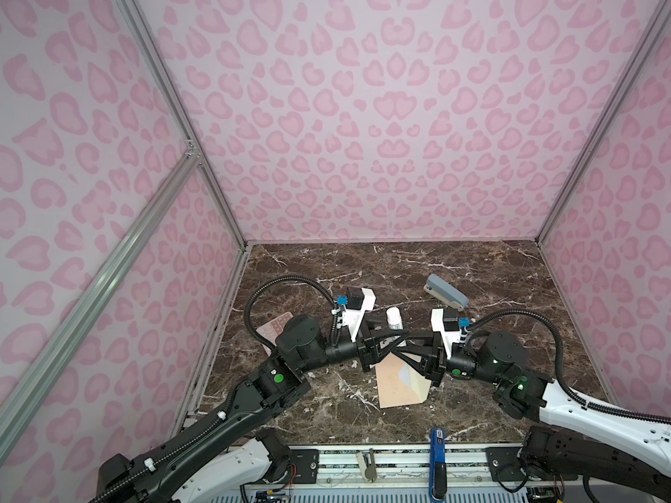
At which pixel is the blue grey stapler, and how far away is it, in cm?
(435, 286), 103.2 cm
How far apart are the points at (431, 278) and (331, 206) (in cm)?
44.8
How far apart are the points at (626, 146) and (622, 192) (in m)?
0.12
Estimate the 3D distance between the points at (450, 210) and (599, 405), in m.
0.81
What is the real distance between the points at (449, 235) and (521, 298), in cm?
36.1
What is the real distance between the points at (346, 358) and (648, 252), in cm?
81.3
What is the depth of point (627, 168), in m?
0.86
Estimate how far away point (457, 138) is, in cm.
96.4
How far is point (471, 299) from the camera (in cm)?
105.7
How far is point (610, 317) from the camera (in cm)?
92.6
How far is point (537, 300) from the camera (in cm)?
105.6
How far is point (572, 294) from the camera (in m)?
1.10
